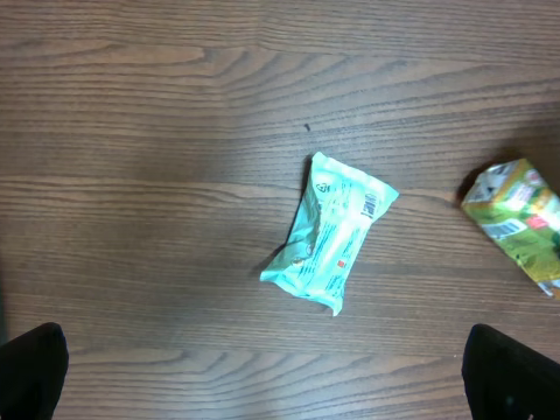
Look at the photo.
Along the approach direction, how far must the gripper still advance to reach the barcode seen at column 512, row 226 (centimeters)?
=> 21.1 cm
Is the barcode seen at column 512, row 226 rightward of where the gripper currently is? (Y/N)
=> Y
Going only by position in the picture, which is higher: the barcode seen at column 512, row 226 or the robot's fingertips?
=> the barcode seen at column 512, row 226
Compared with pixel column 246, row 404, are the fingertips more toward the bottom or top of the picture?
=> top
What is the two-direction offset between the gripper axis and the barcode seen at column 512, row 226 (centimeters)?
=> right by 21.5 cm, then down by 8.0 cm
